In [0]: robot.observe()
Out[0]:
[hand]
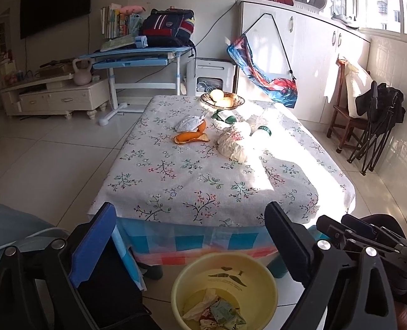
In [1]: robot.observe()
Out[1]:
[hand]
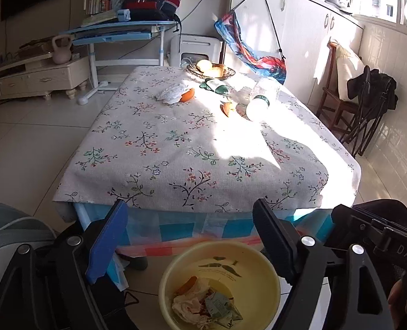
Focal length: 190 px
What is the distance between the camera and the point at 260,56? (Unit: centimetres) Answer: Approx. 116.5 centimeters.
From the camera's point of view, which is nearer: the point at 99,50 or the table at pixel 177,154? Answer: The table at pixel 177,154.
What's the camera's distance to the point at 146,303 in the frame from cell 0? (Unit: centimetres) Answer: Approx. 46.8 centimeters.
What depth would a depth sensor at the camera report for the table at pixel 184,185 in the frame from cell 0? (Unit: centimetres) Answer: Approx. 31.1 centimeters.
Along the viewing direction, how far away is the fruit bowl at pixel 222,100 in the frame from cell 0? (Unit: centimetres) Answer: Approx. 58.9 centimeters.
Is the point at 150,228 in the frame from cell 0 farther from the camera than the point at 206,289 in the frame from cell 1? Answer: No.
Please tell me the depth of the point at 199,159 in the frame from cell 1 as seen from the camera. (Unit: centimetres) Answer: Approx. 25.6 centimeters.
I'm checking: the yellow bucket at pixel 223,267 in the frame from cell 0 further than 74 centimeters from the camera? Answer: No.
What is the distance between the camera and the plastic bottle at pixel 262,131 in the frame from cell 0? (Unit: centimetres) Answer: Approx. 40.2 centimeters.
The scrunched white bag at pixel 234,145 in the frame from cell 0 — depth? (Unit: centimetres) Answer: Approx. 37.6 centimeters.
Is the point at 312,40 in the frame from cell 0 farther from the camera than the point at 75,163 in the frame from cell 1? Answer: Yes.
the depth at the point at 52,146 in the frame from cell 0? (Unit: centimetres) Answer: Approx. 108.9 centimeters.
